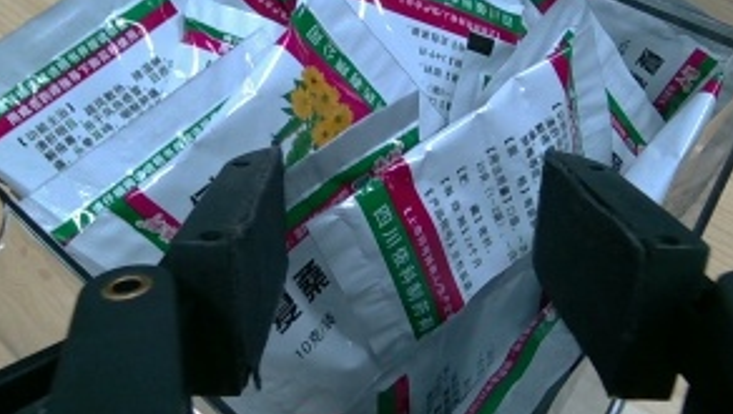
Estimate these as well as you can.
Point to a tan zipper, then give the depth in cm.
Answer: not in view
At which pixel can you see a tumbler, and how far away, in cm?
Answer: can't see any tumbler
